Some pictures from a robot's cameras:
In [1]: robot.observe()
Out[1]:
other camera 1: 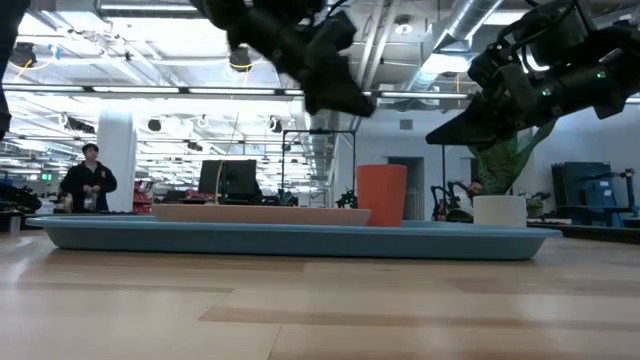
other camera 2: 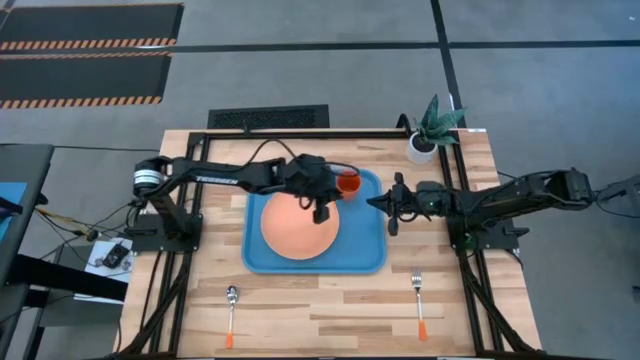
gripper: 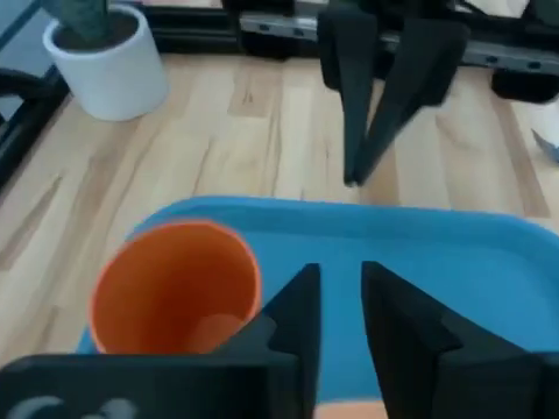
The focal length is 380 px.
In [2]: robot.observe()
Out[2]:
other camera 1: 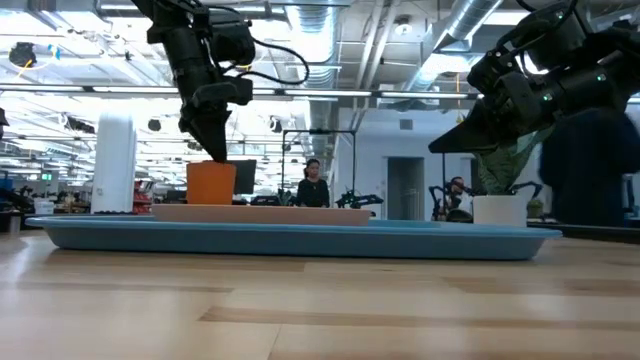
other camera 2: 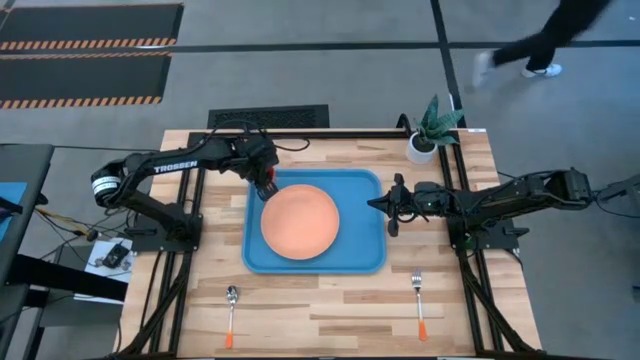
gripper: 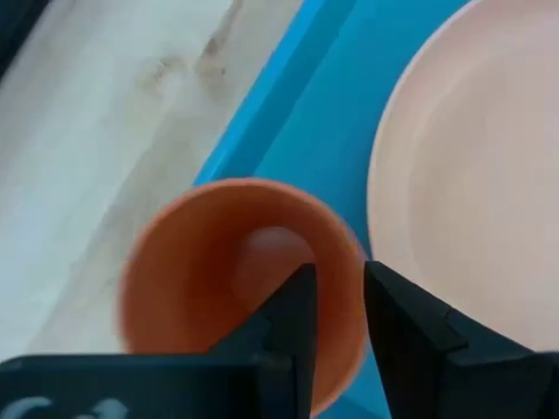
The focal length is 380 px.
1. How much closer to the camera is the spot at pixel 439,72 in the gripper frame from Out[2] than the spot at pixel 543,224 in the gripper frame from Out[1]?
0.10 meters
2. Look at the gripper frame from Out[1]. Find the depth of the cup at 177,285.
approx. 0.22 meters
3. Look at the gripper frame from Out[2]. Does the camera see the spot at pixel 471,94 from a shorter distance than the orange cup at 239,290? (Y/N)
N
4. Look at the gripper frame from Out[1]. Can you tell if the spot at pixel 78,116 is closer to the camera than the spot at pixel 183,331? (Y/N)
N
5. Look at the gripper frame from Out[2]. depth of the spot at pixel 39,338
approx. 0.23 meters
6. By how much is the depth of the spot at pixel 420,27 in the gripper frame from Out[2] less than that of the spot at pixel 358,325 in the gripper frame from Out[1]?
0.04 meters
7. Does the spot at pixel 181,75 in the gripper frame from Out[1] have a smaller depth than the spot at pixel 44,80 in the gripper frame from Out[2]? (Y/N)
N
